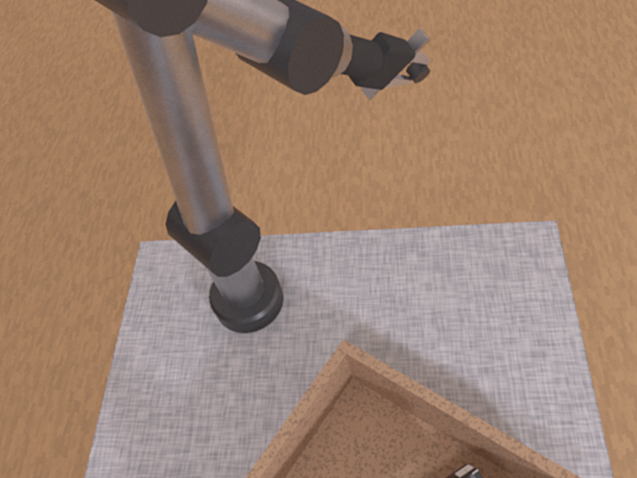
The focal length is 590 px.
Question: Camera distance of the cap at 417,71?
a) 75.1 cm b) 127.1 cm
Answer: a

Question: What's the range from the camera to point 542,52?
a) 222.0 cm b) 123.0 cm
Answer: a

Question: How far away does point 414,468 sit from the point where this was shot?
a) 61.9 cm b) 88.8 cm c) 43.2 cm
Answer: a

Question: Less than 50 cm between the lens and point 122,472?
a) No b) Yes
Answer: a

Question: Estimate depth: point 234,65.
a) 243.1 cm b) 159.7 cm
Answer: a

Question: Does point 217,230 sit beyond the 20 cm mark from the camera?
a) No b) Yes
Answer: b

